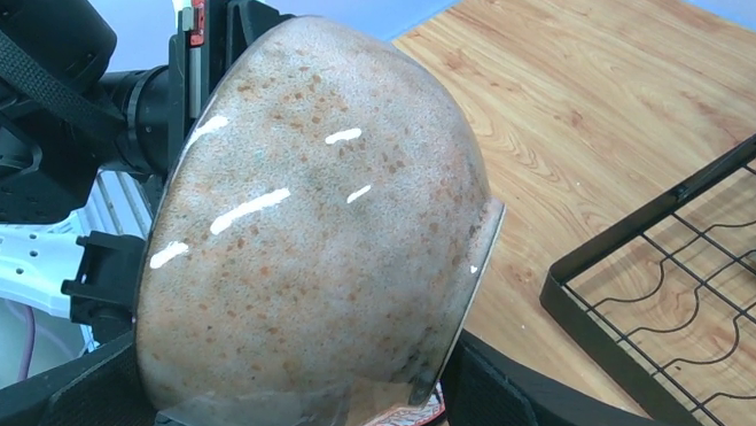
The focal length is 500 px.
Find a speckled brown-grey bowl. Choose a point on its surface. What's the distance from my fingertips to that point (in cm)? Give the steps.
Where the fingertips would meet: at (301, 330), depth: about 14.9 cm
Speckled brown-grey bowl: at (327, 223), depth: about 10.0 cm
Forward = object depth - fingertip depth = 10.0 - 14.9 = -4.9 cm
Right of the fingertips: about 0.7 cm
Down from the fingertips: about -2.8 cm
Total distance = sqrt(forward^2 + right^2 + down^2) = sqrt((-4.9)^2 + 0.7^2 + (-2.8)^2) = 5.7 cm
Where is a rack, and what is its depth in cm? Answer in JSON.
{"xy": [688, 320], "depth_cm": 42.8}
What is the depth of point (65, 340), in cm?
58.0
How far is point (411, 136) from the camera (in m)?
0.11
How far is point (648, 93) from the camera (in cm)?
57.4
